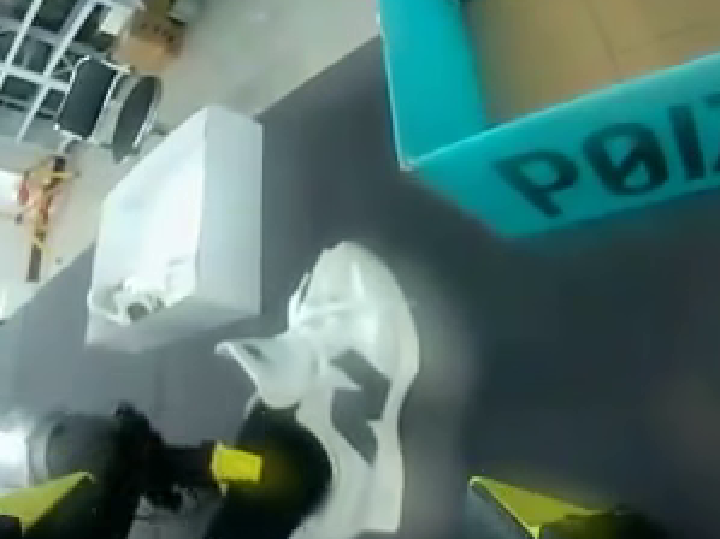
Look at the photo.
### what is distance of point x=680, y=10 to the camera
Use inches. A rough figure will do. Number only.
13

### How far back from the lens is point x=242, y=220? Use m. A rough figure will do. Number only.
0.65

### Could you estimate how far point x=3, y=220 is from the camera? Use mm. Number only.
4068

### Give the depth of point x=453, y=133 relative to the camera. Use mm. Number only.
390

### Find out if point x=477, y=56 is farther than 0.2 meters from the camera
yes

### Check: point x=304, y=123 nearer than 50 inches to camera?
yes

